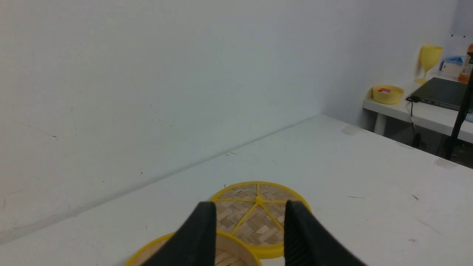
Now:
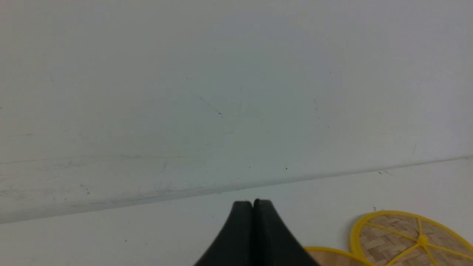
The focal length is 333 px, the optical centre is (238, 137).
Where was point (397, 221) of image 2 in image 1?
[240, 190]
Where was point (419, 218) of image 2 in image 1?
[258, 183]
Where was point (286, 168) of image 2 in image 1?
[141, 172]
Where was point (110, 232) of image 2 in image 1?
out of view
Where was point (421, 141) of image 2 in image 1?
[252, 120]
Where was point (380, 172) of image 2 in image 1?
[226, 153]
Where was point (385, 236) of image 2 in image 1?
[231, 206]
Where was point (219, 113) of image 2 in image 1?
[53, 136]
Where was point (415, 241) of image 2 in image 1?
[254, 202]
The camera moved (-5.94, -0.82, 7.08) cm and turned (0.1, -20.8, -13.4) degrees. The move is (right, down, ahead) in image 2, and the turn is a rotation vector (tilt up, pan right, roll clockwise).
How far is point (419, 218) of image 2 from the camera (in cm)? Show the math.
Match in image 1: (258, 183)
Lens distortion: small
With the camera's turn undone = (258, 183) rotated by (-0.1, 20.8, 13.4) degrees = (374, 206)
Shift in x = 374 - 419 = -45 px
Pixels from centre = 374 - 238 = 136 px
Depth = (focal length * move right - pixels from centre * move ahead) / shift = (333 * (-5.94) - 136 * 7.08) / (-45) = (-1978.02 - 962.88) / (-45) = -2940.9 / (-45) = 65.4 cm
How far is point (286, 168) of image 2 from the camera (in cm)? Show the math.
Match in image 1: (141, 172)
Lens distortion: small
With the camera's turn undone = (141, 172) rotated by (-0.1, 20.8, 13.4) degrees = (258, 163)
Shift in x = 258 - 286 = -28 px
Pixels from centre = 258 - 238 = 20 px
Depth = (focal length * move right - pixels from centre * move ahead) / shift = (333 * (-5.94) - 20 * 7.08) / (-28) = (-1978.02 - 141.6) / (-28) = -2119.62 / (-28) = 75.7 cm
